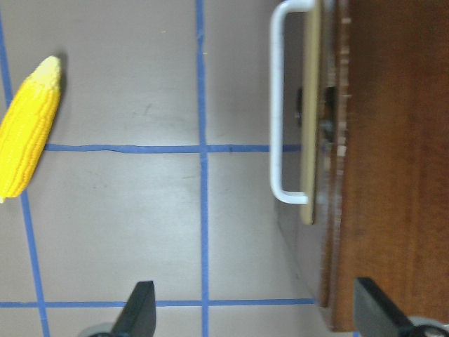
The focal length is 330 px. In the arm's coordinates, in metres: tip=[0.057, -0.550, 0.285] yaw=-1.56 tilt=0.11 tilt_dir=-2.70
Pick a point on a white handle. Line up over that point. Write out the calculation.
White handle: pixel (279, 17)
Where the gripper would land: (226, 166)
Gap right in the image ≈ 0.045 m
Gap up in the image ≈ 0.160 m
Image right, in the arm's axes = (cos(yaw), sin(yaw)) = (cos(-1.56), sin(-1.56)) = (0.011, -1.000)
Image up, in the arm's axes = (-sin(yaw), cos(yaw)) = (1.000, 0.011)
Move = gap right × image right + gap up × image up = 0.045 × (0.011, -1.000) + 0.160 × (1.000, 0.011) = (0.160, -0.043) m
Goal = tip + move = (0.057, -0.550) + (0.160, -0.043) = (0.217, -0.593) m
Distance to move = √(0.160² + (-0.043)²) = 0.166 m
Lined up before the move (within 0.02 m)? 0.166 ≥ 0.02, so no
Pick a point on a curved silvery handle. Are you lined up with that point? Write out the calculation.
Curved silvery handle: pixel (302, 198)
Where the gripper would land: (226, 166)
Gap right in the image ≈ 0.059 m
Gap up in the image ≈ 0.004 m
Image right, in the arm's axes = (cos(yaw), sin(yaw)) = (cos(-1.56), sin(-1.56)) = (0.011, -1.000)
Image up, in the arm's axes = (-sin(yaw), cos(yaw)) = (1.000, 0.011)
Move = gap right × image right + gap up × image up = 0.059 × (0.011, -1.000) + 0.004 × (1.000, 0.011) = (0.005, -0.059) m
Goal = tip + move = (0.057, -0.550) + (0.005, -0.059) = (0.062, -0.609) m
Distance to move = √(0.005² + (-0.059)²) = 0.059 m
Lined up (within 0.02 m)? 0.059 ≥ 0.02, so no
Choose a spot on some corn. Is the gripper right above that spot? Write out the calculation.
Corn: pixel (27, 122)
Where the gripper would land: (226, 166)
Gap right in the image ≈ -0.235 m
Gap up in the image ≈ 0.071 m
Image right, in the arm's axes = (cos(yaw), sin(yaw)) = (cos(-1.56), sin(-1.56)) = (0.011, -1.000)
Image up, in the arm's axes = (-sin(yaw), cos(yaw)) = (1.000, 0.011)
Move = gap right × image right + gap up × image up = -0.235 × (0.011, -1.000) + 0.071 × (1.000, 0.011) = (0.068, 0.236) m
Goal = tip + move = (0.057, -0.550) + (0.068, 0.236) = (0.125, -0.314) m
Distance to move = √(0.068² + 0.236²) = 0.246 m
Lined up (within 0.02 m)? 0.246 ≥ 0.02, so no
